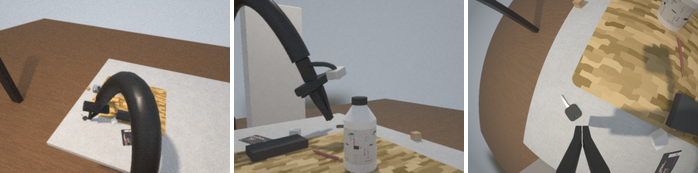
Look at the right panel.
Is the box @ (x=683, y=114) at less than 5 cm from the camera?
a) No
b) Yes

a

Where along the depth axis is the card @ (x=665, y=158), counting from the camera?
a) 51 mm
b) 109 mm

b

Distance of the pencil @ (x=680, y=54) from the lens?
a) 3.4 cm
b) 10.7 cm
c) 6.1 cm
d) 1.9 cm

b

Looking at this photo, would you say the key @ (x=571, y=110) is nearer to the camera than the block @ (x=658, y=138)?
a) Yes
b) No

b

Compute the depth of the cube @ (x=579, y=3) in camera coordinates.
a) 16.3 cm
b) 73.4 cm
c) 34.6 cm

a

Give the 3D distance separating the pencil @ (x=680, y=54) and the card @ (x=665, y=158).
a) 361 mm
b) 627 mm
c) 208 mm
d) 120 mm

c

